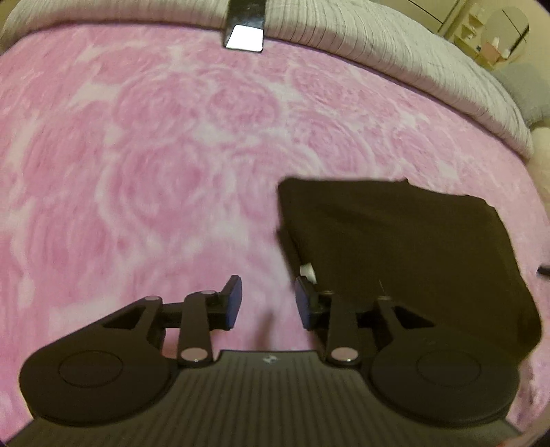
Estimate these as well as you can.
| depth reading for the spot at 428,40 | 47.0 cm. |
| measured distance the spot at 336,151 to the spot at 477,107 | 62.4 cm. |
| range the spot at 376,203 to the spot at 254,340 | 19.5 cm. |
